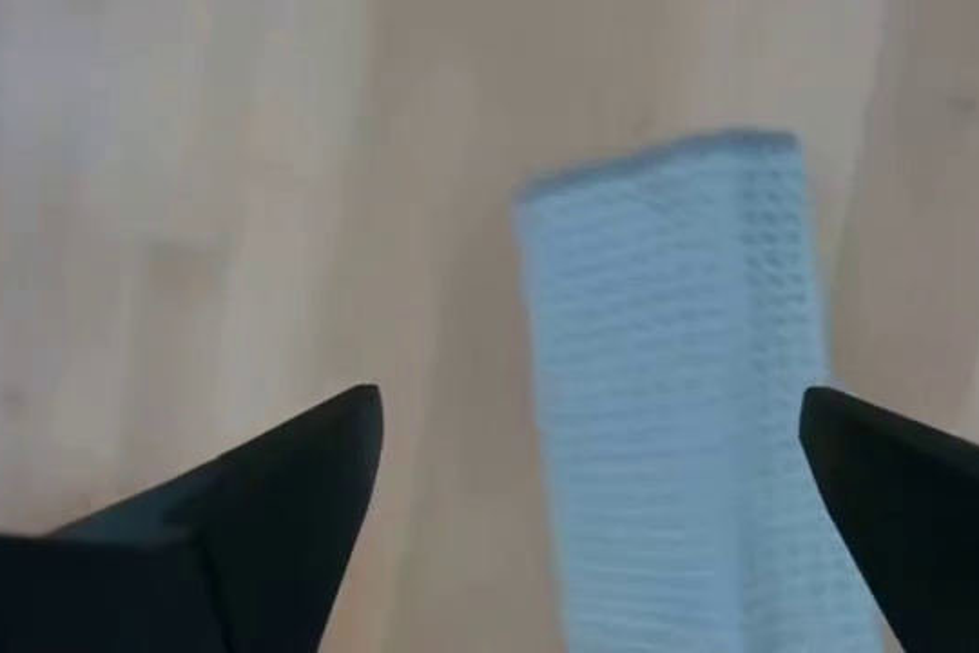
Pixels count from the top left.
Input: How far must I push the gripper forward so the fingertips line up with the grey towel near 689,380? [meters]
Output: 0.079 meters more.
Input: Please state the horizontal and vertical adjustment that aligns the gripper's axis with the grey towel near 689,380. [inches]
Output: Move 1.7 inches right and 1.1 inches down.
